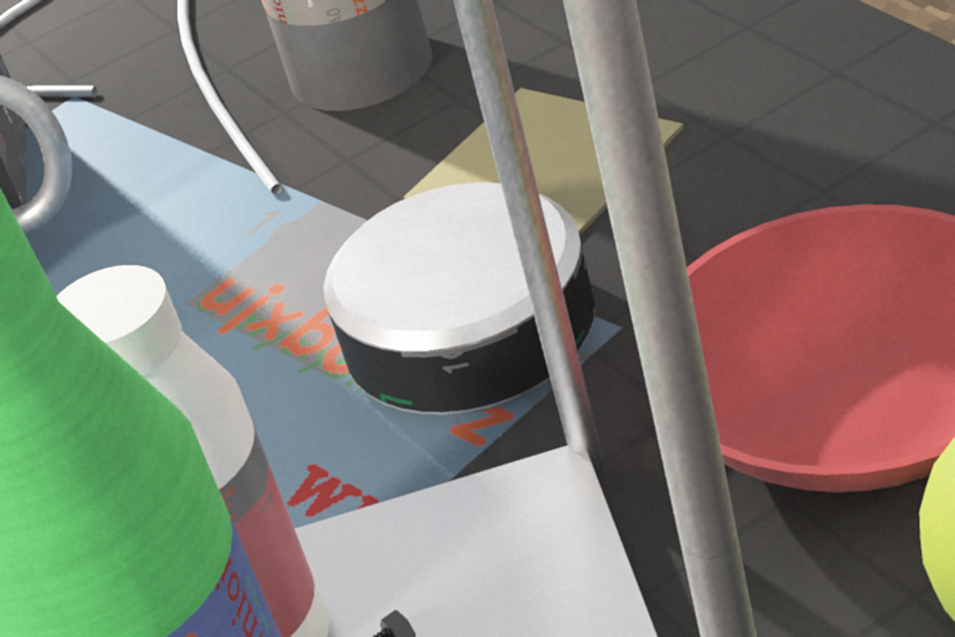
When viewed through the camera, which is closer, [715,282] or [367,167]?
[715,282]

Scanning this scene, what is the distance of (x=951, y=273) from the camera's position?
586 mm

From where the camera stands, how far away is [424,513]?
0.560 metres

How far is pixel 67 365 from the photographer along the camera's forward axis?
1.176 ft

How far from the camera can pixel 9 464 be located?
355 millimetres

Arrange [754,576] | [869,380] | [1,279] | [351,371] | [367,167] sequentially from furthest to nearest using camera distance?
[367,167]
[351,371]
[869,380]
[754,576]
[1,279]

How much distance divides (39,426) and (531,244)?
0.635ft

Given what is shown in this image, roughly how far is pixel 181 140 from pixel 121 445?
429 millimetres

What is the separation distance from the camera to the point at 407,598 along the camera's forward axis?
53.5 cm

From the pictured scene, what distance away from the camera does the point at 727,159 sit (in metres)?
0.687

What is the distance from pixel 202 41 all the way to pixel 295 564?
387mm

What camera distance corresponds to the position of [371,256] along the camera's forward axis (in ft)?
2.060

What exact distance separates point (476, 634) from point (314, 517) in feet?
0.292

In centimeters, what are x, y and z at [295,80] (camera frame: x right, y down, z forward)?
(-7.3, -9.6, 77.4)

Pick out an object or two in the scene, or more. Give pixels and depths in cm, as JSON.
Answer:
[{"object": "can", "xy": [449, 302], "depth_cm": 60.0}]

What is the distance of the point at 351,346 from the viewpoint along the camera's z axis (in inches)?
24.00

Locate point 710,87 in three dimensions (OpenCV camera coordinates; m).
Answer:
(0.088, -0.087, 0.726)

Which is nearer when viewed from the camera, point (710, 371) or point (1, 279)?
point (1, 279)
